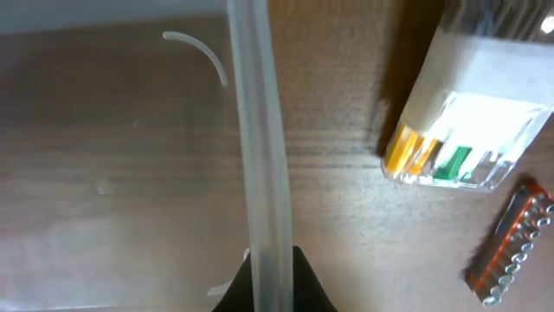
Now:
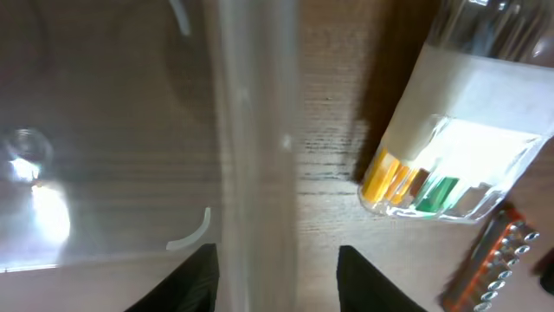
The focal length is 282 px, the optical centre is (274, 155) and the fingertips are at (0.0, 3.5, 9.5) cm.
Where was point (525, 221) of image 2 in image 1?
[547, 194]
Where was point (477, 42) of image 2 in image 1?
[482, 25]
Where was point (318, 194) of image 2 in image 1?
[346, 167]
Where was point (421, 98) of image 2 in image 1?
[434, 75]
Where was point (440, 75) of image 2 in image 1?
[449, 55]
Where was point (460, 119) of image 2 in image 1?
[468, 92]
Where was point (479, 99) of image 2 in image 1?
[485, 74]
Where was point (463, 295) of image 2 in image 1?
[487, 268]
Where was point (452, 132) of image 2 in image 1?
[462, 104]
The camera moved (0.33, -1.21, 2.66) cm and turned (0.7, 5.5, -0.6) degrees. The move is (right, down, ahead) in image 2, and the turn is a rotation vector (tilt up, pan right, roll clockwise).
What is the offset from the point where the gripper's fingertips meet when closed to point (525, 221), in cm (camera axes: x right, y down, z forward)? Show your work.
Same point in image 1: (547, 194)
Lens distortion: small
With the camera's turn undone = (547, 194) rotated by (-0.7, -5.5, 0.6) degrees = (499, 197)
Parallax in x = 499 - 525 = -26 px
Pixels from centre = 499 - 274 = 225 px
Depth = (focal length · move right - pixels from centre · move ahead) / parallax = (282 · 0.33 - 225 · 2.66) / (-26) = (93.06 - 598.5) / (-26) = -505.44 / (-26) = 19.4 cm
Right of the camera ≈ 17.5 cm
Down from the camera ≈ 4.6 cm
Offset = (right, down, depth) - fingertips = (17.5, 4.6, 19.4) - (0.0, 3.5, 9.5) = (17.5, 1.1, 9.9) cm
Between the fingers? no
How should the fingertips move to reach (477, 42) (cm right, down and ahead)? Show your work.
Same point in image 1: (482, 25)
Lens distortion: small
With the camera's turn undone = (482, 25) rotated by (-0.7, -5.5, 0.6) degrees = (443, 39)
Parallax in x = 443 - 477 = -34 px
Pixels from centre = 443 - 274 = 169 px
Depth = (focal length · move right - pixels from centre · move ahead) / parallax = (282 · 0.33 - 169 · 2.66) / (-34) = (93.06 - 449.54) / (-34) = -356.48 / (-34) = 10.5 cm
Right of the camera = (x - centre x) · depth / focal length = (477 - 274) · 10.5 / 282 = 7.6 cm
Down from the camera = (y - centre y) · depth / focal length = (42 - 155) · 10.5 / 282 = -4.2 cm
Offset = (right, down, depth) - fingertips = (7.6, -4.2, 10.5) - (0.0, 3.5, 9.5) = (7.6, -7.7, 1.0) cm
Between the fingers? no
